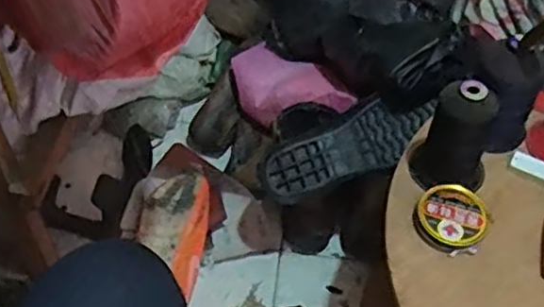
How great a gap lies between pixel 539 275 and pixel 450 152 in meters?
0.144

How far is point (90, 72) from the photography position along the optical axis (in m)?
0.513

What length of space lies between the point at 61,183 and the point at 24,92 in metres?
0.415

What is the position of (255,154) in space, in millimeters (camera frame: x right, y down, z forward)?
(-30, 1, 1076)

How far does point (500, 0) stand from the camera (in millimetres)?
1085

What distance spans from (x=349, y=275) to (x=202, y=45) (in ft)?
1.625

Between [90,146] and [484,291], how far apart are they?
727 millimetres

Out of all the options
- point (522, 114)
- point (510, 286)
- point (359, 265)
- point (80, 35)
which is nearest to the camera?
point (80, 35)

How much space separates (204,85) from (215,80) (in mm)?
25

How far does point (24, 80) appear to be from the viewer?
2.231 feet

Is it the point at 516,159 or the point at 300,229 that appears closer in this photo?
the point at 516,159

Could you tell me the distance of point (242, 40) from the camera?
1201 mm

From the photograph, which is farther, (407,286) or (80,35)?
(407,286)

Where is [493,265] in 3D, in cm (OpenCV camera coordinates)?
(21.9, 11.1, 65.8)

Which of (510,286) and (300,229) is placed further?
(300,229)

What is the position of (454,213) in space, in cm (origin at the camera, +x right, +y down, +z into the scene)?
(18.7, 6.1, 67.5)

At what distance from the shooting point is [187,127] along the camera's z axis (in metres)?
1.191

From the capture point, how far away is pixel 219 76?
3.889 feet

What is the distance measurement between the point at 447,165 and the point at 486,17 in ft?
1.672

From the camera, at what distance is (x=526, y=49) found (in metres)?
0.661

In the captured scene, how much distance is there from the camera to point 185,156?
1.091 meters

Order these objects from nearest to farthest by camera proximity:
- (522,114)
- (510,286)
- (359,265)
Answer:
(510,286) < (522,114) < (359,265)

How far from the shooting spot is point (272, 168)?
2.926 ft
